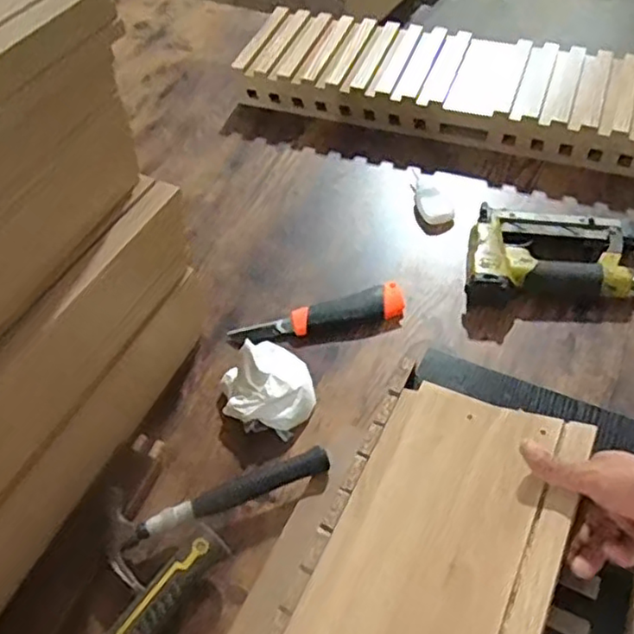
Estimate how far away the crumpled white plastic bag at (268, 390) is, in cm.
65.8
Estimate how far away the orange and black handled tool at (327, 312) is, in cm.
71.9
